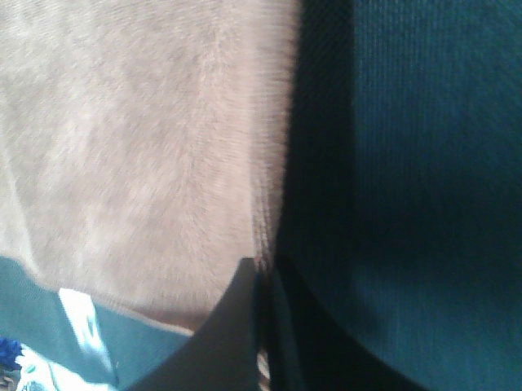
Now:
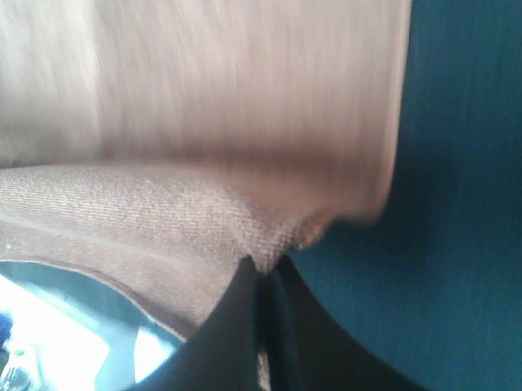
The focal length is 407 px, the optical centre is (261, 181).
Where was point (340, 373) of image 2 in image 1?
on the gripper
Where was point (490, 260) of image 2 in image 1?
[474, 355]
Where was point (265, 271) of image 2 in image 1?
on the gripper
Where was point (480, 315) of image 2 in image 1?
out of view
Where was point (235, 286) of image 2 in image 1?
on the gripper
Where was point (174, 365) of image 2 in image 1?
on the gripper
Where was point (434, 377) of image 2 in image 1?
out of view
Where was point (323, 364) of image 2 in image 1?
on the gripper
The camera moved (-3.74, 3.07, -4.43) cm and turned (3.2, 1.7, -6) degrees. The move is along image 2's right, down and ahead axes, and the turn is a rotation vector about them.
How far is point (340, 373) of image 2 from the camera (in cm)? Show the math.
Match in image 1: it moves with the camera, so can't triangulate
Depth ≈ 6.4 cm
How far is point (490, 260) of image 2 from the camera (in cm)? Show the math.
Match in image 1: (474, 355)
Lens distortion: small
With the camera's turn undone = (474, 355) rotated by (-3.2, -1.7, 6) degrees = (444, 401)
Disparity in y = 401 − 260 = 141 px
Pixels from centre = 401 − 181 = 220 px
Depth = (focal length × move down − pixels from centre × move ahead) / disparity = (407 × 3.07 − 220 × (-4.43)) / 141 = (1249.49 − (-974.6)) / 141 = 2224.09 / 141 = 15.8 cm
